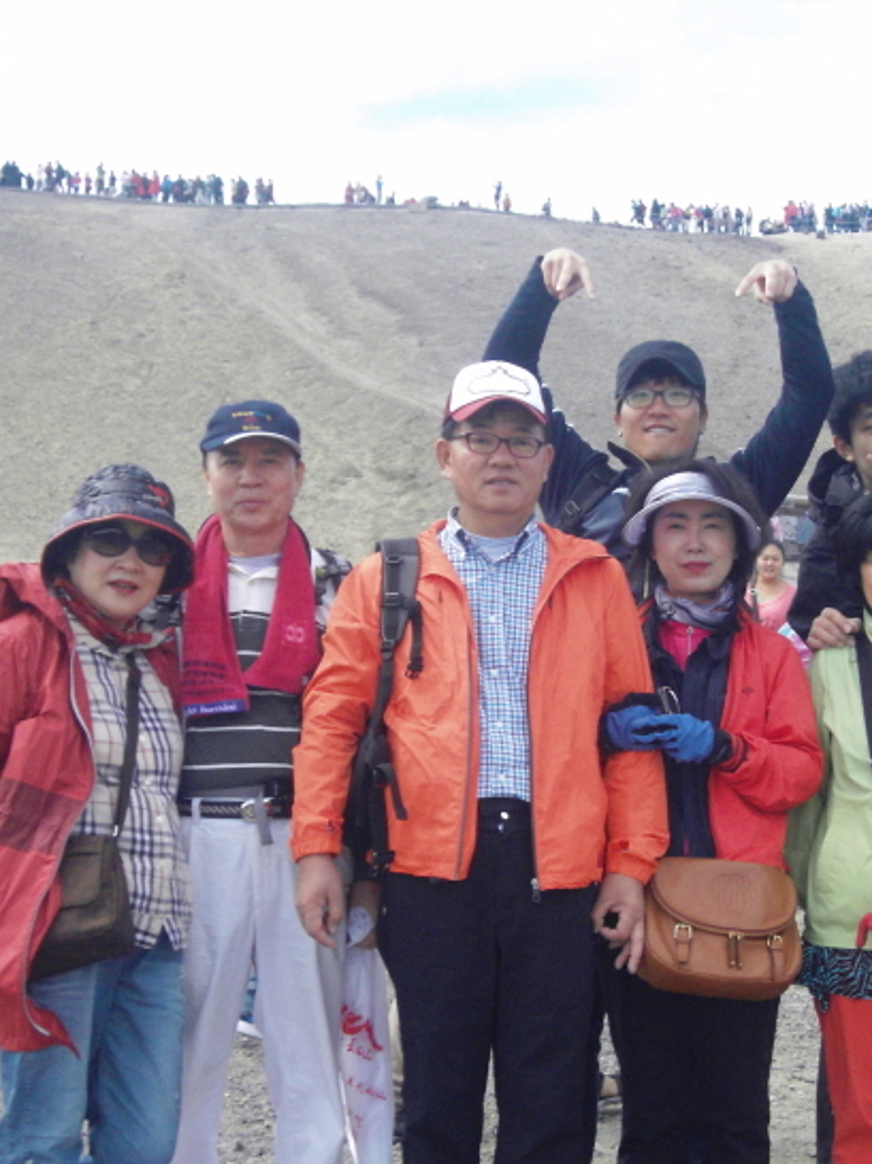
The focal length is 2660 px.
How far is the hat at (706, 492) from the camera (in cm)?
466.0
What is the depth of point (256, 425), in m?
4.712
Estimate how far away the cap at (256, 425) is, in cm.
477.0
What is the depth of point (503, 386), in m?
4.420
